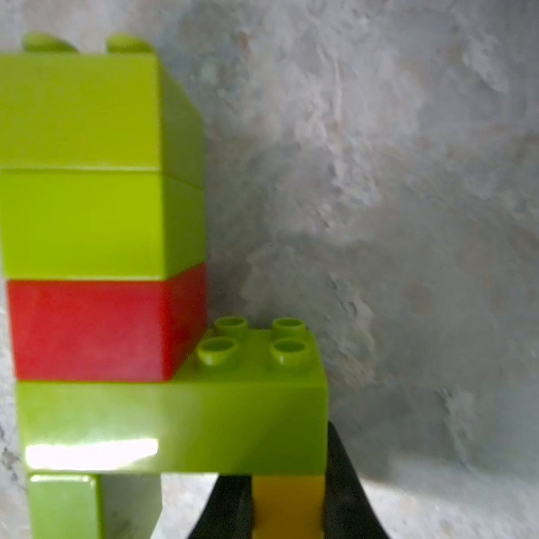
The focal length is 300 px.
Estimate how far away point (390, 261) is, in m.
0.088
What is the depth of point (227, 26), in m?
0.085
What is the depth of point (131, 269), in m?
0.063
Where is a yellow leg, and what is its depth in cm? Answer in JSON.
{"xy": [287, 506], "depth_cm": 6.8}
